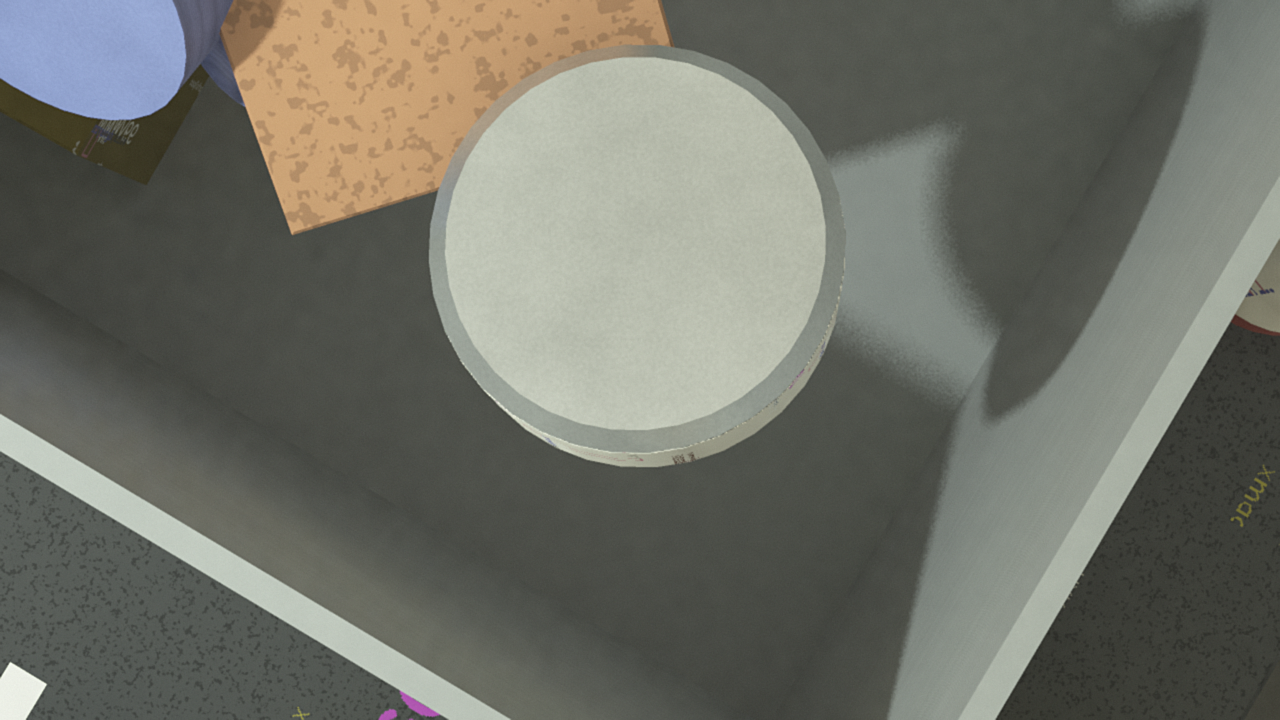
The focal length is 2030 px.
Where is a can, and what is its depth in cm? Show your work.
Location: (639, 254)
Edges: (637, 45), (637, 466)
Size in pixels = 466 - 45 = 421 px
True size ≈ 8.6 cm
Depth = focal length * true size / size in pixels = 2030 * 8.6 / 421 = 41.5 cm
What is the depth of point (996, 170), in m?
0.595
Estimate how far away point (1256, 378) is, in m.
0.596
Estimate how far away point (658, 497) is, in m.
0.593
